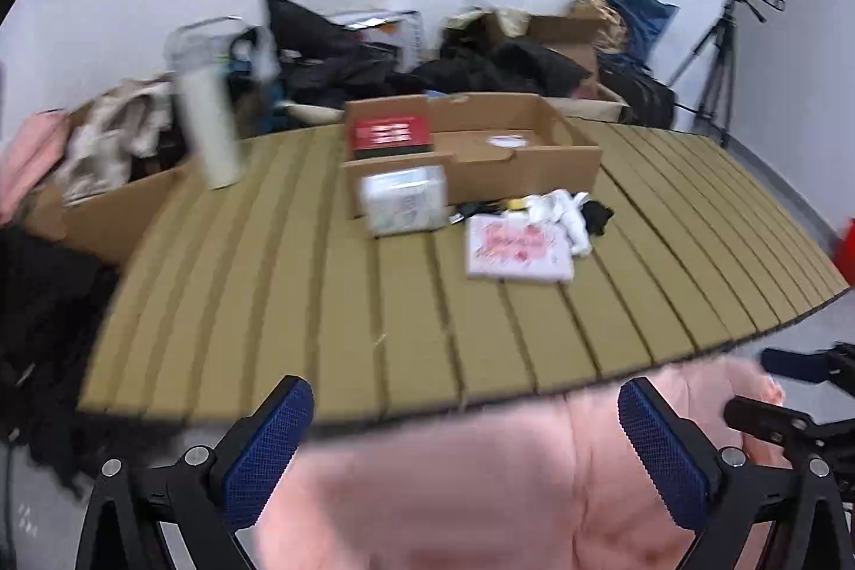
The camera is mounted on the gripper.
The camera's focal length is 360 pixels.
Prompt: What's the depth to the white container located at x=401, y=196?
Response: around 13.5 inches

Prompt: Does the white container located at x=401, y=196 have a width larger than 8 inches?
Response: no

Prompt: What depth would a depth sensor at the camera report for the slatted table located at x=290, y=313?
Response: around 12.0 inches

Prompt: Which has the larger distance to the camera, the white bottle located at x=211, y=129 or the tripod located at x=718, y=58?
Response: the tripod

Prompt: Which has the larger depth value, the pink jacket located at x=467, y=535 or the pink-printed packet located at x=517, y=247?
Response: the pink-printed packet

Prompt: Which is at a greater distance from the camera, the shallow cardboard box located at x=514, y=159 or the red box located at x=388, y=131?
Response: the red box

